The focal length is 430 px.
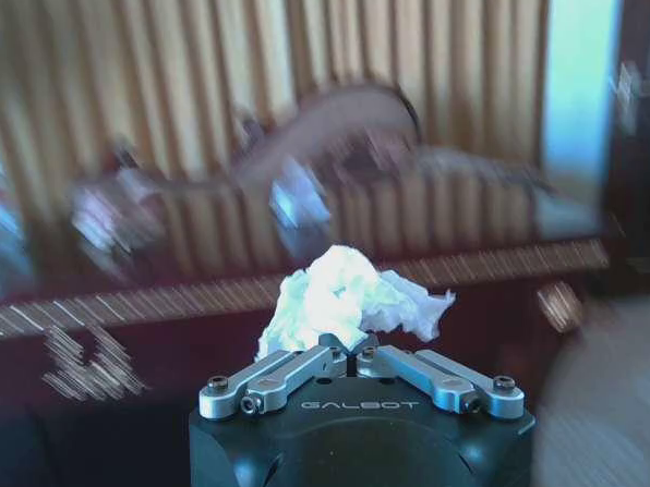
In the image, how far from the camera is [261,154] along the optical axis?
6.471ft

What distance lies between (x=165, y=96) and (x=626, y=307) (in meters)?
2.519

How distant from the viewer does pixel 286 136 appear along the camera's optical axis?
195.2 centimetres

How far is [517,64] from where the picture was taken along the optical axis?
2499mm

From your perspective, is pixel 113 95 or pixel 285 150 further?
pixel 113 95

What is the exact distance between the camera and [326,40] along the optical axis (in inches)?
93.92

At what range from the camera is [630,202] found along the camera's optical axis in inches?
70.56

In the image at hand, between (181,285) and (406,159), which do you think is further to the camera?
(406,159)

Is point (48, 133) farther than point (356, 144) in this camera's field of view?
Yes

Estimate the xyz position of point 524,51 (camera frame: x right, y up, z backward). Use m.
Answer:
(1.165, 1.125, -2.476)

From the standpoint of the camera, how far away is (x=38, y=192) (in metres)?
2.445

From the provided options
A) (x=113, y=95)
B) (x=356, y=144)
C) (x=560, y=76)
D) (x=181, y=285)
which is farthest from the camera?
(x=113, y=95)

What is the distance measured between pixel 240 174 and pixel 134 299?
1587mm

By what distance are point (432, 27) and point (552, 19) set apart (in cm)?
62.2

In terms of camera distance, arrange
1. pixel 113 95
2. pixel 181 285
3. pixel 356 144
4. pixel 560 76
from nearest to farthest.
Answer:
1. pixel 181 285
2. pixel 356 144
3. pixel 560 76
4. pixel 113 95

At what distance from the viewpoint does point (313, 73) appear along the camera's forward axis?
95.63 inches

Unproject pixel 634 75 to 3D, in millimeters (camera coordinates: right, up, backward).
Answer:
(1208, 657, -1651)

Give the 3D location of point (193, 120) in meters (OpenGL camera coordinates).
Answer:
(-0.743, 0.699, -2.409)

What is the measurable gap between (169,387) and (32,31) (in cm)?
253.2

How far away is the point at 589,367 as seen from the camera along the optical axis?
1.492 m

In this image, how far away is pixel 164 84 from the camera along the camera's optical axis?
7.685ft

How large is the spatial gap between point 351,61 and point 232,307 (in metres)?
2.286

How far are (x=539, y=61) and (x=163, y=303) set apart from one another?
2739 millimetres
